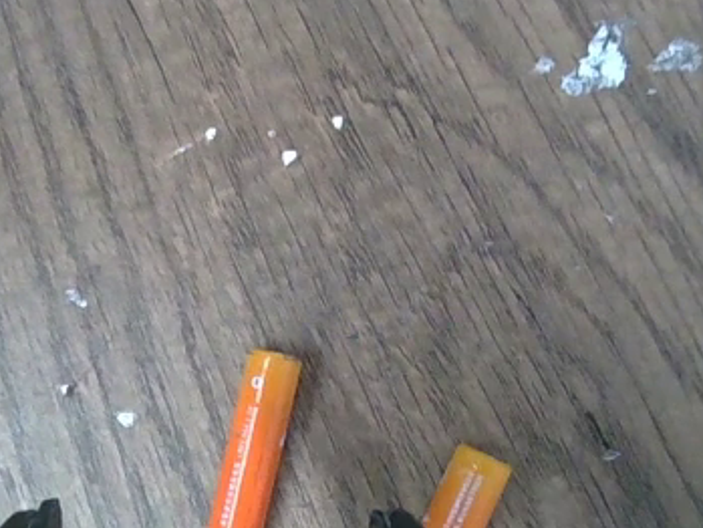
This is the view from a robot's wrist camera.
The picture puts point (184, 287) at a depth of 15 centimeters.
The picture puts point (47, 486) at a depth of 15 centimeters.
The picture puts point (329, 19) at a depth of 16 centimeters.
The picture puts point (524, 109) at a depth of 16 centimeters.
